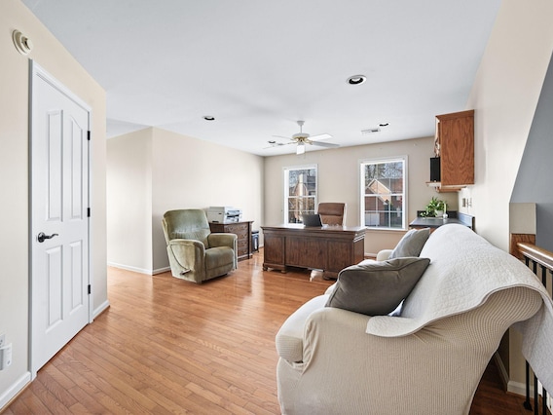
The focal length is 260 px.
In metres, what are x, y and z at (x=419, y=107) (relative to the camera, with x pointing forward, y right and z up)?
(3.66, 1.97, 1.38)

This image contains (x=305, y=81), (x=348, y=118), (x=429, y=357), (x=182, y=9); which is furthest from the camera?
(x=348, y=118)

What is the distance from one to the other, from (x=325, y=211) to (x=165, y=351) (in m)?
3.72

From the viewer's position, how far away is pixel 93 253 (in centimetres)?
274

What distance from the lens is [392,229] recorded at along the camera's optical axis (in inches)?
225

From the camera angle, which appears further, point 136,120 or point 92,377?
point 136,120

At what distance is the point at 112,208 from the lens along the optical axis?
5.04m

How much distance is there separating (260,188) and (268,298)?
4333 millimetres

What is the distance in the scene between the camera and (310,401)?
1343 mm

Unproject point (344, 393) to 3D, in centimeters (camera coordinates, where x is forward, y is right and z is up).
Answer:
(128, 33, -90)

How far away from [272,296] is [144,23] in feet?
9.97

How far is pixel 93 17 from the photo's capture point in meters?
1.88

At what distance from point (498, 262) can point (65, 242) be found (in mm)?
2960

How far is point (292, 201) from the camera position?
7.07 metres

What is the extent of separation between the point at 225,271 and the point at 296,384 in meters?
3.03

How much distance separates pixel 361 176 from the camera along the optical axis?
604 cm

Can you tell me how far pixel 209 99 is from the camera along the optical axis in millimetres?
3387

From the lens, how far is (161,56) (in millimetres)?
2396

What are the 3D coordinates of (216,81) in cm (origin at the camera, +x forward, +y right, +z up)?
(288, -66, 138)

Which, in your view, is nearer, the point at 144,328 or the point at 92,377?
the point at 92,377

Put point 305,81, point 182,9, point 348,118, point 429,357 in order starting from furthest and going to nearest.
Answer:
point 348,118
point 305,81
point 182,9
point 429,357

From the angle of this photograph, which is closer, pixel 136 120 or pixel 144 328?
pixel 144 328

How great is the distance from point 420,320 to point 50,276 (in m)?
2.56
